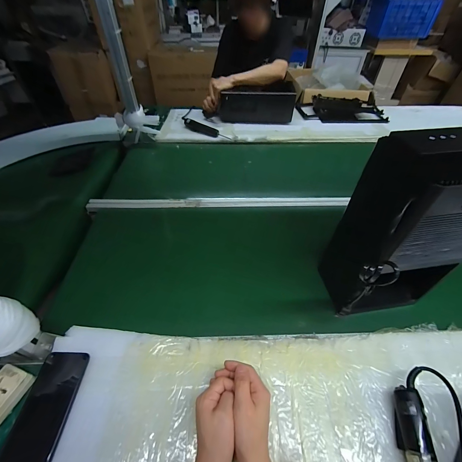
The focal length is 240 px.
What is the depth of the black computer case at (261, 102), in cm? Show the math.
Edges: (218, 102), (295, 102)
True span across the line of sight ≈ 38.3 cm
Span in pixels = 295 - 218 = 77 px
Distance from the camera = focal length * true span / span in pixels = 240 * 38.3 / 77 = 119.4 cm
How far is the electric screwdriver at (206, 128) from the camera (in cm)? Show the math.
Edges: (184, 121), (231, 140)
True span across the line of sight ≈ 23.2 cm
Span in pixels = sqrt((231 - 184)^2 + (140 - 121)^2) = 51 px
Distance from the camera = focal length * true span / span in pixels = 240 * 23.2 / 51 = 109.2 cm
